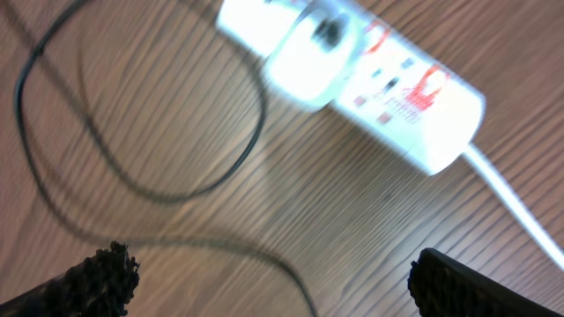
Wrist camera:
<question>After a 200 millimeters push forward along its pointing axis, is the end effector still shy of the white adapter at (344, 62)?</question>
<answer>No.</answer>
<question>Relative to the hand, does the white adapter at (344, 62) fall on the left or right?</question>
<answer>Right.</answer>
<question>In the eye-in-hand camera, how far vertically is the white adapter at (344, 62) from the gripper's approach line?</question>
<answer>Up by 51 millimeters.</answer>
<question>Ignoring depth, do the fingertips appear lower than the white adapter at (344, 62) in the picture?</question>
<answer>Yes.</answer>
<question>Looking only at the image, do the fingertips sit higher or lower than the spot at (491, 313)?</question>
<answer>Higher.</answer>
